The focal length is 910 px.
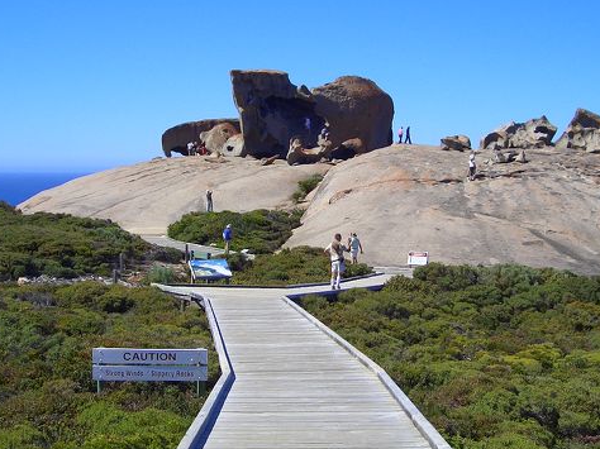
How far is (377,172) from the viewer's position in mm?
41091

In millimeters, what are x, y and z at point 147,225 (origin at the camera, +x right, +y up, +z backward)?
(-7429, -54, -44650)

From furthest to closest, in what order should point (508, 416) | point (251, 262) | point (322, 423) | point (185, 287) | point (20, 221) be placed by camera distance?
point (20, 221) → point (251, 262) → point (185, 287) → point (508, 416) → point (322, 423)

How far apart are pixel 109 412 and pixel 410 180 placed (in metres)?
28.9

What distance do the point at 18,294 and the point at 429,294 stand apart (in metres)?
10.4

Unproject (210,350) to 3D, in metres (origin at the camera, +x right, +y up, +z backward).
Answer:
(-1.47, -2.08, -15.12)

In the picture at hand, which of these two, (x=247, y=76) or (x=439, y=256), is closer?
(x=439, y=256)

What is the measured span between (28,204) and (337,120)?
1877 centimetres

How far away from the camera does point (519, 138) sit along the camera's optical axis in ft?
164

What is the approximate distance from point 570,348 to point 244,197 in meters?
29.3

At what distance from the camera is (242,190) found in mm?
47582

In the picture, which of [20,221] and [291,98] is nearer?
[20,221]

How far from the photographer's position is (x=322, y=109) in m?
54.7

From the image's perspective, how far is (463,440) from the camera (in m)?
10.6

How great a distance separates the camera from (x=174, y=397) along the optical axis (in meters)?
12.6

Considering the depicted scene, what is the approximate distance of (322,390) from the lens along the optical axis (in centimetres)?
1157

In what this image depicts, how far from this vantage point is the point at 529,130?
50.2 m

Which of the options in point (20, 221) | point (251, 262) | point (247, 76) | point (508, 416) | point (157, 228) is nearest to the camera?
point (508, 416)

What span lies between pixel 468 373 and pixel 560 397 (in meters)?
1.66

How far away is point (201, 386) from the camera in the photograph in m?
13.2

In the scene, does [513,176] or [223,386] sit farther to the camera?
[513,176]

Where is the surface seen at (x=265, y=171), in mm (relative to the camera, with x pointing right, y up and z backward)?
(-1938, 2966, -50694)

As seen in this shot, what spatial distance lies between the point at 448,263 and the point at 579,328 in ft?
28.2
